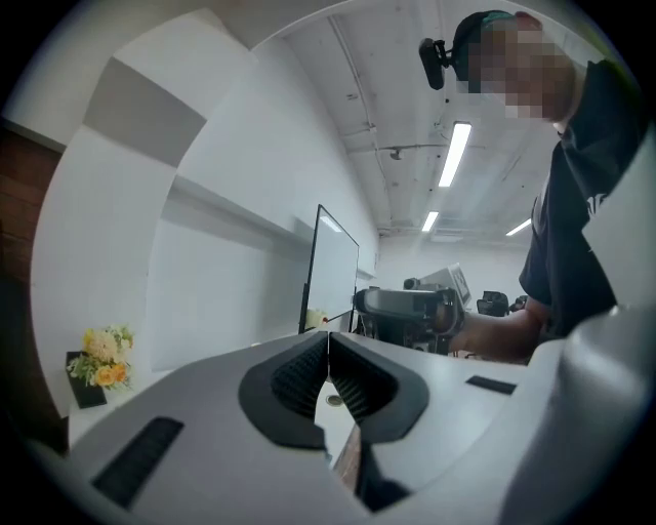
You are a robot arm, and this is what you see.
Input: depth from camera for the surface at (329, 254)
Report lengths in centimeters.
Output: The depth is 127.7 centimeters.
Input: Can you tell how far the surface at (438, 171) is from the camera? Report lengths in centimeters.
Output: Estimated at 233.2 centimeters.
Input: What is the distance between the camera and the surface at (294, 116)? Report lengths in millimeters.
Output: 925 millimeters.
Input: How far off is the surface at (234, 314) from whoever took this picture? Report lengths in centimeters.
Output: It's 81.2 centimeters away.
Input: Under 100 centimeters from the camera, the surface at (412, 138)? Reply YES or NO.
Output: NO
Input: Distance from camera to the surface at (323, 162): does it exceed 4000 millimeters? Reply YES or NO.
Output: NO
